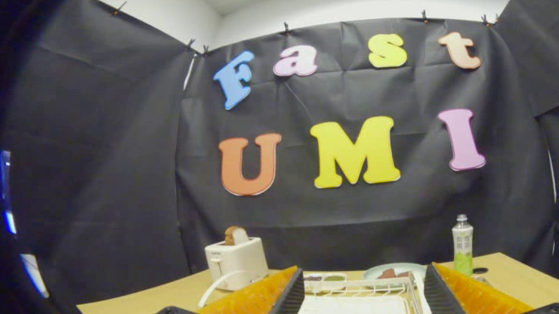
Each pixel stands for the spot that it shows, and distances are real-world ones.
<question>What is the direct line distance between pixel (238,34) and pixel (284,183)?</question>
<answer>That's roughly 125 cm.</answer>
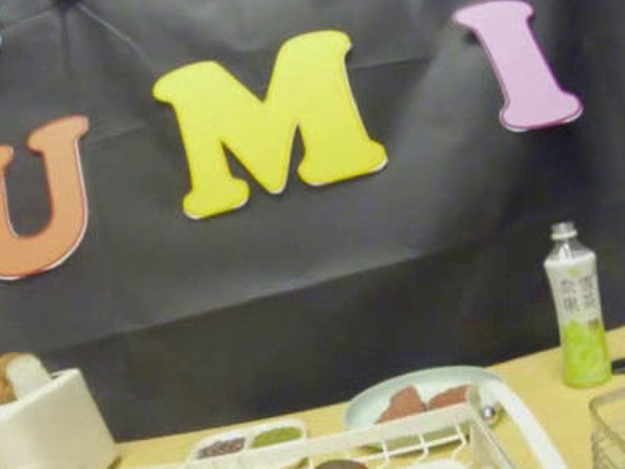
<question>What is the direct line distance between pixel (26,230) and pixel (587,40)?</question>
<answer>That's roughly 112 cm.</answer>
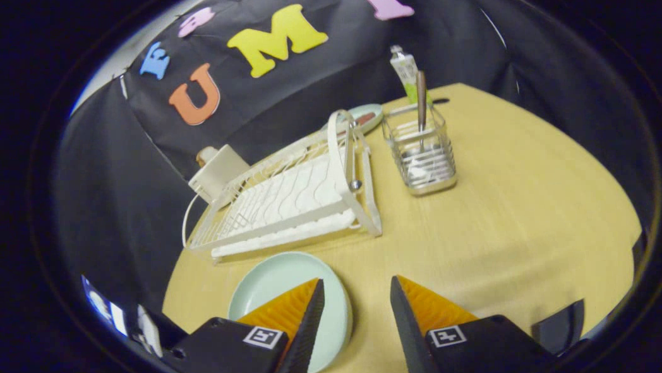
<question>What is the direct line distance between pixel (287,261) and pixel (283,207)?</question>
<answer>That's roughly 17 cm.</answer>
